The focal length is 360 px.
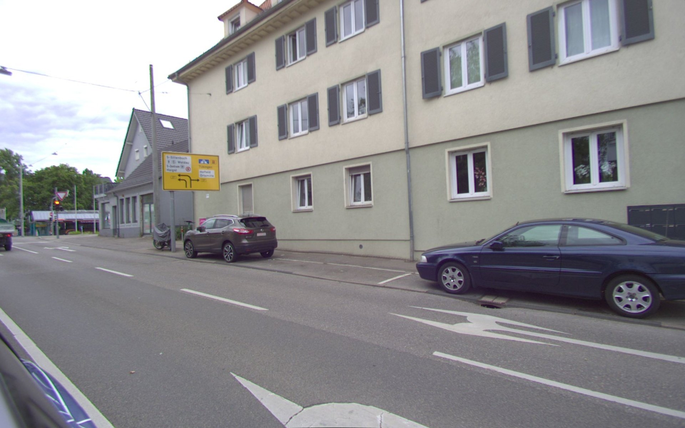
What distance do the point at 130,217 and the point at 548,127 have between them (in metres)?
27.4

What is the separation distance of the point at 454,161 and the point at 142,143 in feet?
111

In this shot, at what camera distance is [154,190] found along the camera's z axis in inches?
884

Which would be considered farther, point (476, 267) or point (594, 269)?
point (476, 267)

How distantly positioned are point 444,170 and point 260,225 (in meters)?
6.25

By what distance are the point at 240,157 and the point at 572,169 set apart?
43.5 feet

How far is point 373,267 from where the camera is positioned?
977 cm

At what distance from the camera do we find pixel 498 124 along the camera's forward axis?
366 inches

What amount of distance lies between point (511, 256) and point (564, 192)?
352 cm

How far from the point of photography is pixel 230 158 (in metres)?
17.5

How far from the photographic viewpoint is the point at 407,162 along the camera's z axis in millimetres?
10929

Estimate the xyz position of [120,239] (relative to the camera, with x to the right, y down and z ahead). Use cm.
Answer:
(-1538, 181, 2527)

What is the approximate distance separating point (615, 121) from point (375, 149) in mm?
6301

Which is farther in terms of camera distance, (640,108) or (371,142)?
(371,142)

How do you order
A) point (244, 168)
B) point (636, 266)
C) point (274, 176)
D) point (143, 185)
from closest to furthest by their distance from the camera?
1. point (636, 266)
2. point (274, 176)
3. point (244, 168)
4. point (143, 185)

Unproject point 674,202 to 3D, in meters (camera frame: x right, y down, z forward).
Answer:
(6.82, -0.19, 7.19)

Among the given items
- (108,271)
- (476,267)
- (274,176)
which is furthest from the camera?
(274,176)

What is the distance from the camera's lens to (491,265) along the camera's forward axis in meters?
6.32

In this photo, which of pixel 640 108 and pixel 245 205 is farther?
pixel 245 205

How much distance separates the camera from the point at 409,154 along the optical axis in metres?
11.0

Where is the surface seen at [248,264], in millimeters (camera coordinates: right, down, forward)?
(-2825, 1593, 11341)

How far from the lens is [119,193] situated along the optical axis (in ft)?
89.7

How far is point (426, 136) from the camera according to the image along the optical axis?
34.9 feet
